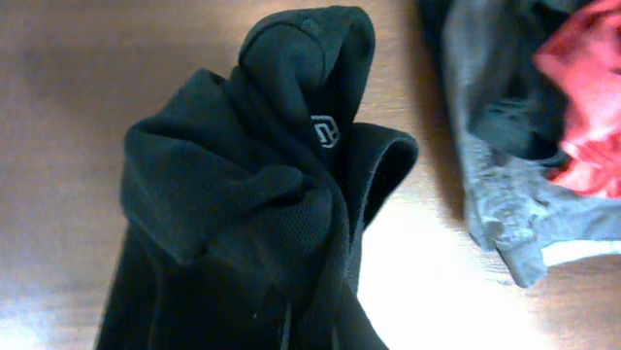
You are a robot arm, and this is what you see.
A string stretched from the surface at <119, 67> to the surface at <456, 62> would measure 302 mm.
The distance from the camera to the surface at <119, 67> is 291 mm.
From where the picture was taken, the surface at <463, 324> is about 355 mm away.
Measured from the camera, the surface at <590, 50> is 198 mm away.
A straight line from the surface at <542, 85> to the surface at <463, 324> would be 268 mm long.
